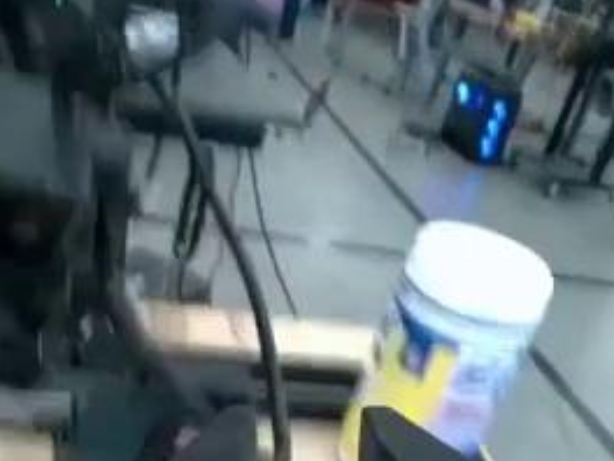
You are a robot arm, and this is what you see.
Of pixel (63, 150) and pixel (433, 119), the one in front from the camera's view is pixel (63, 150).
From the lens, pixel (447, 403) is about 0.56 meters away.
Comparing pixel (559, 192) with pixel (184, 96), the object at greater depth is pixel (559, 192).
